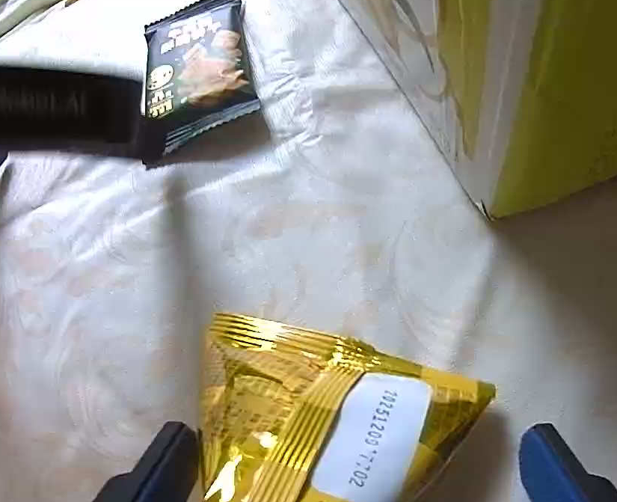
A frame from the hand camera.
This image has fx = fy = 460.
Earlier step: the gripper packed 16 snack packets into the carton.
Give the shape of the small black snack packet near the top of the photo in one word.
Rectangular
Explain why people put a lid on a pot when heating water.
A lid traps heat and steam, so the water boils faster.
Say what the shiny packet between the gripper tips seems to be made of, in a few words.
Crinkly metallic foil or plastic
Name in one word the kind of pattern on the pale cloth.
Swirls
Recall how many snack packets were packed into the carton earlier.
16 snack packets were packed into the carton earlier.
Camera distance of the pale patterned tablecloth at (280, 232)? Tell me briefly.
I'd estimate 16.5 cm.
